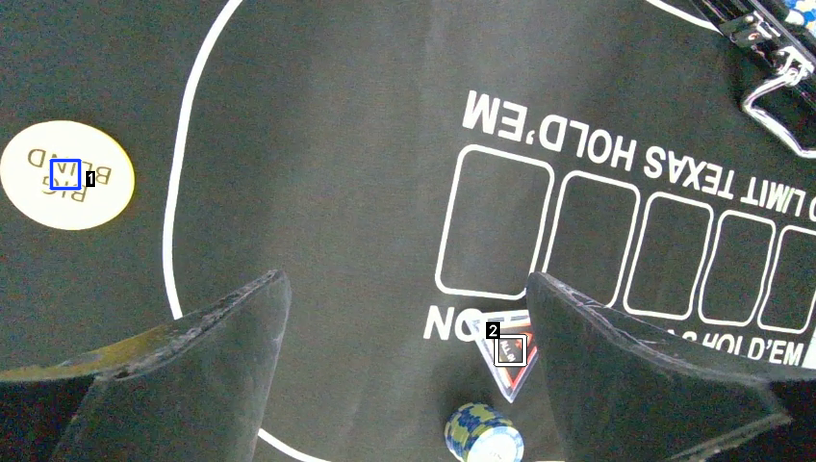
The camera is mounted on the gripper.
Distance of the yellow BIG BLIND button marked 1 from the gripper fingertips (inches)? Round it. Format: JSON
{"answer_in": 7}

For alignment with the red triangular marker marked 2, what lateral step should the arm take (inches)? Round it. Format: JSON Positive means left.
{"left_in": -3}

